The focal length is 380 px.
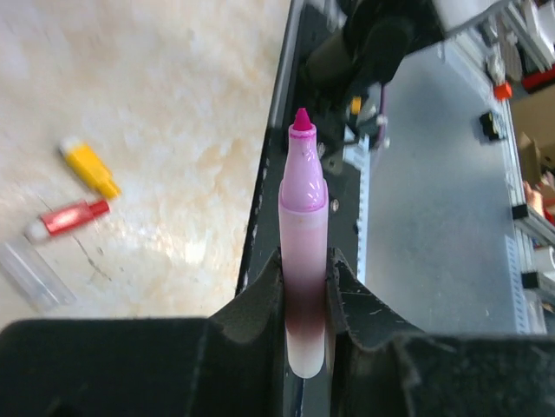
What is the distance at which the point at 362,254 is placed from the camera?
36.0cm

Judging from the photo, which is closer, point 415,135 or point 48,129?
point 48,129

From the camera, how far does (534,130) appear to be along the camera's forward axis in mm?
3160

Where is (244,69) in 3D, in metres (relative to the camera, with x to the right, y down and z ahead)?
(-0.029, -0.124, 0.337)

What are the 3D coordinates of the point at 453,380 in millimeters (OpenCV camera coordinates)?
(15, 15, 30)

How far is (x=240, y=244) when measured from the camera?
0.29 m

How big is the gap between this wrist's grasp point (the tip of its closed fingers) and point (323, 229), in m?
0.04

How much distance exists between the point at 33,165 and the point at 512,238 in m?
0.67

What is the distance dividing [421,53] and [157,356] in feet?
2.12

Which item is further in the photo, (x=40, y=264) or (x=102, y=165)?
(x=102, y=165)

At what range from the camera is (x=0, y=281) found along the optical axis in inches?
7.71

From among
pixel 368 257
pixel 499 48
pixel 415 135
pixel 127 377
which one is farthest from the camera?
pixel 499 48

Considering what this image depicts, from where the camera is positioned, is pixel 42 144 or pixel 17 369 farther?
pixel 42 144

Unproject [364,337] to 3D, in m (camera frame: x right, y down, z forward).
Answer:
(0.016, 0.023, 0.067)

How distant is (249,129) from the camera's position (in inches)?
12.65

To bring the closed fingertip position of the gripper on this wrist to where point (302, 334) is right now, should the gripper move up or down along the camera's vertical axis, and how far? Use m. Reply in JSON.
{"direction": "down", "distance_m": 0.024}

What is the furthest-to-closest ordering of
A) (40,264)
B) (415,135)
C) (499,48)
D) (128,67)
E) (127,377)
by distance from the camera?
(499,48), (415,135), (128,67), (40,264), (127,377)

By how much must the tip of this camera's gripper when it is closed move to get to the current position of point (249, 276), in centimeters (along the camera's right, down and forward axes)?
(-3.3, 3.1, 13.2)

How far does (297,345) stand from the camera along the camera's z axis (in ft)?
0.43

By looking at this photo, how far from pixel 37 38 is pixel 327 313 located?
0.24 meters

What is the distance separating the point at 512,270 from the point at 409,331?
0.61m

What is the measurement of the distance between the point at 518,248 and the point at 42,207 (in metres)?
0.67

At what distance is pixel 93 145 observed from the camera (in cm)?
24.0

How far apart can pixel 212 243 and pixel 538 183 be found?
2.71 meters

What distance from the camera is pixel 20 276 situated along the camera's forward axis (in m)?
0.20

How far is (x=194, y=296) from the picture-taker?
0.832 ft

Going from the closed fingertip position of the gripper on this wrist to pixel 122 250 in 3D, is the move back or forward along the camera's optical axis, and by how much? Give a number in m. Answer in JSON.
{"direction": "forward", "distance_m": 0.086}
